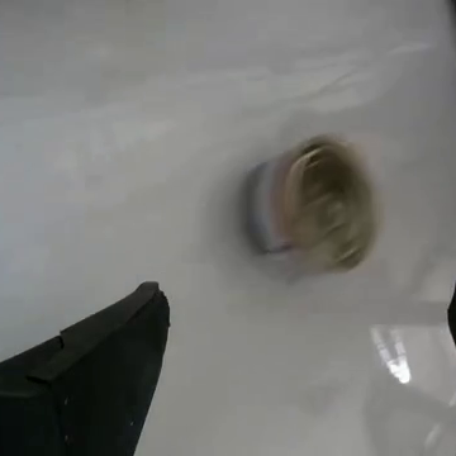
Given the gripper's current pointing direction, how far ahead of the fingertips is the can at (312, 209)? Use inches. The can at (312, 209): 6.6 inches.
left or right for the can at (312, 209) Going by the photo, right.
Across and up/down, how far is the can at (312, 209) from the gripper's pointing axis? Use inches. The gripper should go 0.7 inches right and 1.0 inches down.
